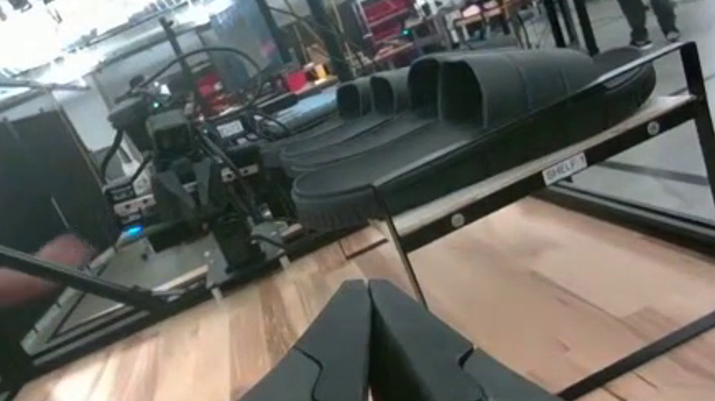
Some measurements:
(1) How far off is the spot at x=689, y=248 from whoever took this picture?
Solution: Around 45.0 centimeters.
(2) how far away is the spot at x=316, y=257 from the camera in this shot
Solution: Around 75.8 centimeters.
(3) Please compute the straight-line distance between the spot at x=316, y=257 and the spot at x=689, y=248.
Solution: Around 45.0 centimeters.
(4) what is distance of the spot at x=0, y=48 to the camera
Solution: Around 361.8 centimeters.
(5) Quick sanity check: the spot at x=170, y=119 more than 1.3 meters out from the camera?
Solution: Nope.
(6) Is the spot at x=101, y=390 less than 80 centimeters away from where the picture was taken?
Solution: Yep.
